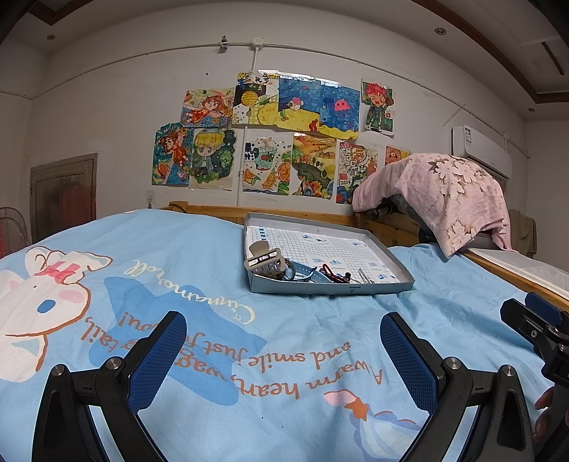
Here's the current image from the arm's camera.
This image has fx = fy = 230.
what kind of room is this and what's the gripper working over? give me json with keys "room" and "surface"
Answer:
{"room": "bedroom", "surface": "bed with a light blue cartoon-print sheet"}
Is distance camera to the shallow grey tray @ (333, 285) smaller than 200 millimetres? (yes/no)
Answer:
no
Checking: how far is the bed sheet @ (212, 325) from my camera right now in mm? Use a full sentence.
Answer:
The range from the camera to the bed sheet @ (212, 325) is 259 millimetres.
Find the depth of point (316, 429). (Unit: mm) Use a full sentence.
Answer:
The z-distance from the camera to point (316, 429) is 133 millimetres.
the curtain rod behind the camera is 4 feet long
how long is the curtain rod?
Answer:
4 feet
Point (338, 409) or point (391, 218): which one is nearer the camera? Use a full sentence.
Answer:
Weighing point (338, 409) against point (391, 218) for camera distance, the nearer is point (338, 409).
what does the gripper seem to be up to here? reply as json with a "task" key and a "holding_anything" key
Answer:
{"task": "probably approaching the tray to pick up or sort the small items in it", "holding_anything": false}
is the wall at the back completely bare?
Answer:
no, it has colorful pictures on it
